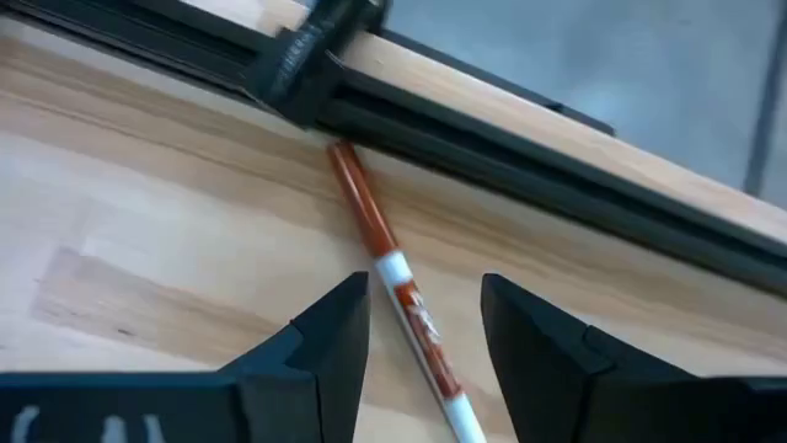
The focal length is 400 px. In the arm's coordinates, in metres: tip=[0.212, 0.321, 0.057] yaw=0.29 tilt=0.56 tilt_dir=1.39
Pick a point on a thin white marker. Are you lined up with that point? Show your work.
Thin white marker: at (396, 289)
Where the gripper would land: (399, 292)
Offset right in the picture ≈ -0.001 m
Offset up in the picture ≈ 0.001 m
Picture right, in the arm's axes = (cos(yaw), sin(yaw)) = (cos(0.29), sin(0.29)) = (0.958, 0.286)
Picture up, in the arm's axes = (-sin(yaw), cos(yaw)) = (-0.286, 0.958)
Move = offset right × picture right + offset up × picture up = -0.001 × (0.958, 0.286) + 0.001 × (-0.286, 0.958) = (-0.001, 0.001) m
New position = tip + move = (0.212, 0.321) + (-0.001, 0.001) = (0.211, 0.322) m
Length of the move = √((-0.001)² + 0.001²) = 0.001 m
Lined up (within 0.02 m)? 0.001 < 0.02, so yes
